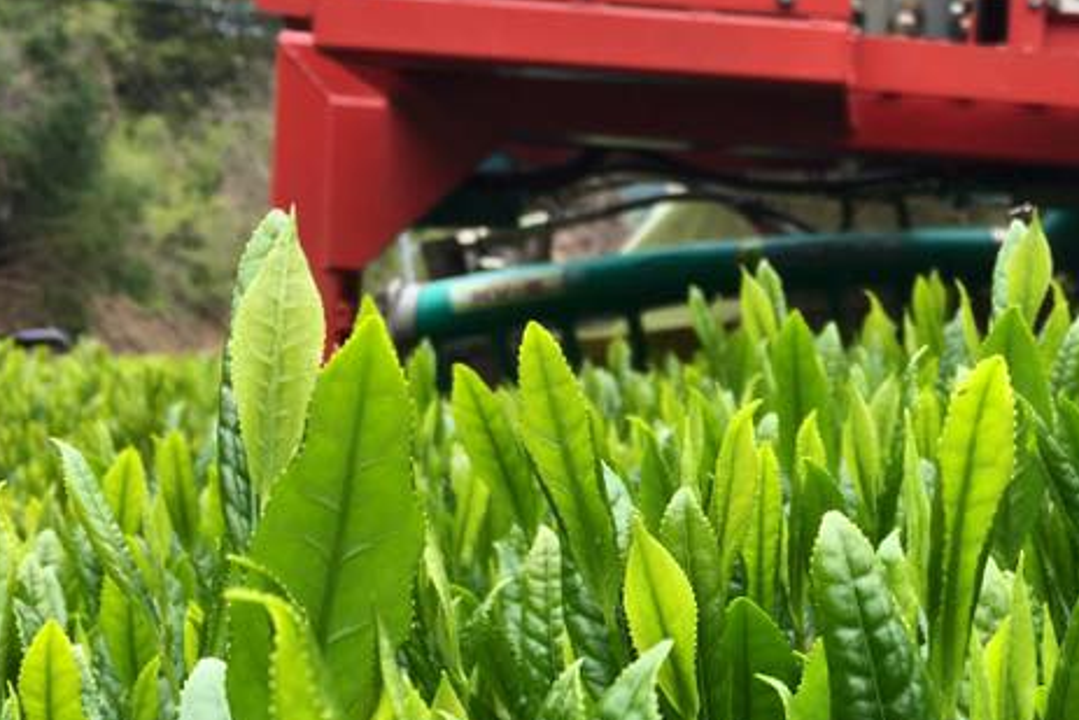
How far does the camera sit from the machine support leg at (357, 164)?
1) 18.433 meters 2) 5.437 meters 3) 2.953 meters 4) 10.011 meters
3
